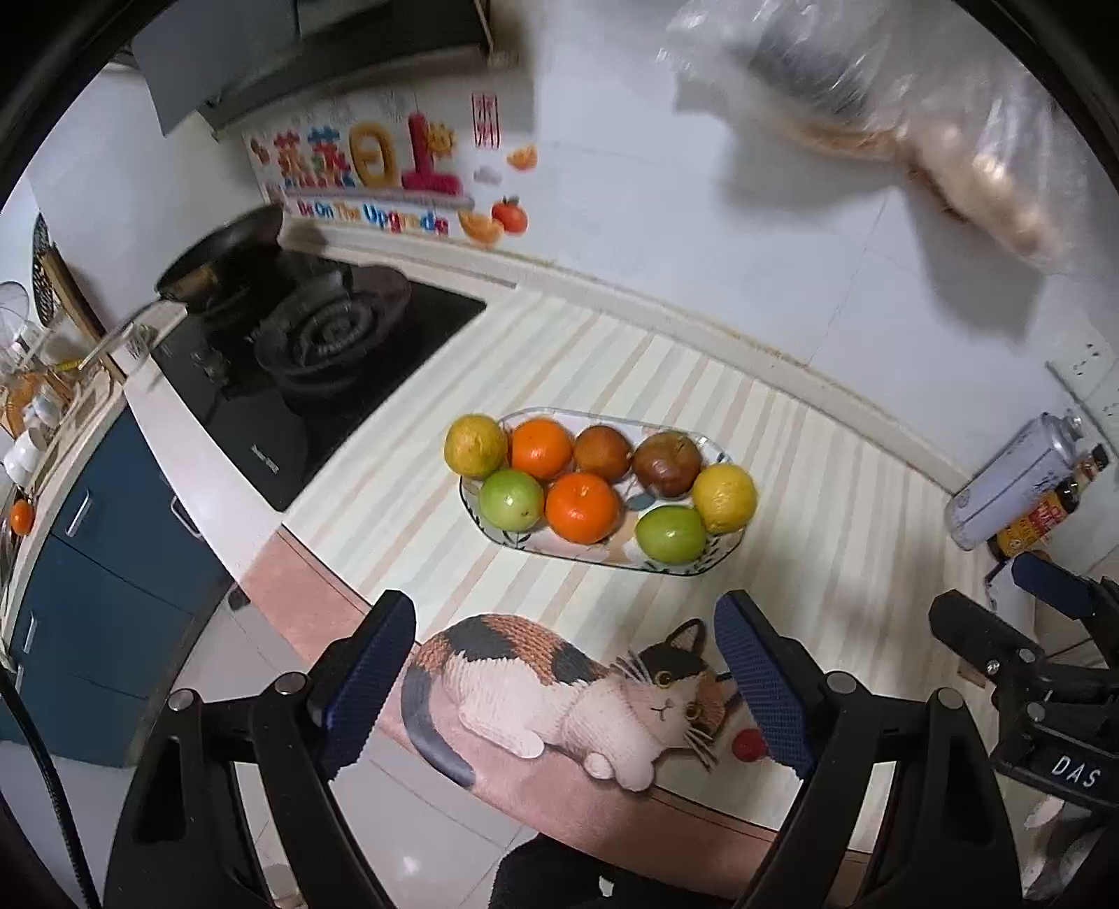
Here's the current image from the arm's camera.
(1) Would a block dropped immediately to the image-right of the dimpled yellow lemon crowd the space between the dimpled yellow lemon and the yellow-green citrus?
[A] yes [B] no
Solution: B
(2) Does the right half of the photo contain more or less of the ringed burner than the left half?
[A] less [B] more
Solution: A
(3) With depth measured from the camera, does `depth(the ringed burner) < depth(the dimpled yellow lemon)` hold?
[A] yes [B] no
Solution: B
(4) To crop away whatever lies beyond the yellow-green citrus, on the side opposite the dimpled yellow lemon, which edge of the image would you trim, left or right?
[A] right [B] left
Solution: B
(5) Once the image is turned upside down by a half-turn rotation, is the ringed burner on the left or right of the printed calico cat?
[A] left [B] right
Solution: B
